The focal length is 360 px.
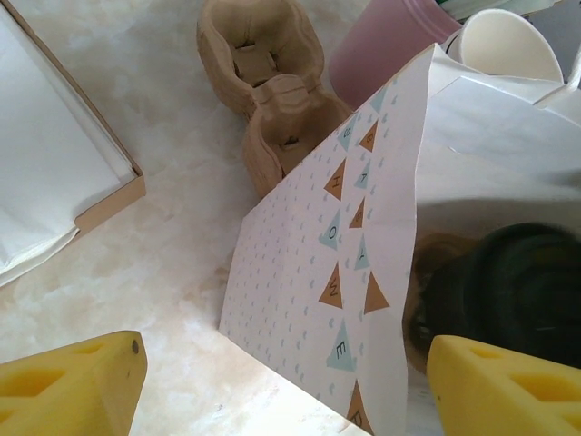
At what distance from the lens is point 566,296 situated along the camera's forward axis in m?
0.16

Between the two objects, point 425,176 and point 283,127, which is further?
point 283,127

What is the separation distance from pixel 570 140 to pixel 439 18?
7.61 inches

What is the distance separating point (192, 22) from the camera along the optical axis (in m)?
0.38

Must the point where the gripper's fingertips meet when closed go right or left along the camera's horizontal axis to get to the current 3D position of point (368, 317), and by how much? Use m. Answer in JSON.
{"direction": "right", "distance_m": 0.023}

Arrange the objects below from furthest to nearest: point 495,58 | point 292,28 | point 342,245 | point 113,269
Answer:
point 292,28 → point 113,269 → point 495,58 → point 342,245

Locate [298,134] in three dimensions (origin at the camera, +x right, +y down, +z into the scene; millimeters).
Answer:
(13, -83, 344)

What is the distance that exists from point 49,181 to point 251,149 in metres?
0.16

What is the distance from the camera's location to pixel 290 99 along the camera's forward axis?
0.31m

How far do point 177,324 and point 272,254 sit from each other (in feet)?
0.52

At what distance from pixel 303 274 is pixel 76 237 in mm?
231

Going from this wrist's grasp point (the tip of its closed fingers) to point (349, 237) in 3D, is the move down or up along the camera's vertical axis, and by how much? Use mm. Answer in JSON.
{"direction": "up", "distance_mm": 29}

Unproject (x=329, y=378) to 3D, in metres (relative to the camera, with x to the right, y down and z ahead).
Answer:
(0.014, 0.050, 0.113)

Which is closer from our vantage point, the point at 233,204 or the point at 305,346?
the point at 305,346

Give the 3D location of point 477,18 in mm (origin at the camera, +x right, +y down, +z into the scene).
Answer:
(127, -133, 232)

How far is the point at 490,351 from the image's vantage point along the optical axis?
80 mm

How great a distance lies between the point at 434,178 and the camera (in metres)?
0.18

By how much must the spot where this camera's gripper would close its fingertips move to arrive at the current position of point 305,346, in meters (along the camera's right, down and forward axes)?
(0.007, 0.014, 0.042)

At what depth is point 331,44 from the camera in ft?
1.42

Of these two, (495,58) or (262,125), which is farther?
(262,125)

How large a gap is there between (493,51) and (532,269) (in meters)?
0.17

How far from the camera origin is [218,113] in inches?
14.55

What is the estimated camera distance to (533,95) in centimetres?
12.6

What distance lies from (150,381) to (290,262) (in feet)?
0.69

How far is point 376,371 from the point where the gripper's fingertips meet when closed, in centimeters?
2.3

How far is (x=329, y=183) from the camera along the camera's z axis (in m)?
0.15

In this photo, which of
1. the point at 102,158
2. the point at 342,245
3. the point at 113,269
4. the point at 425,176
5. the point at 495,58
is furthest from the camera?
the point at 113,269
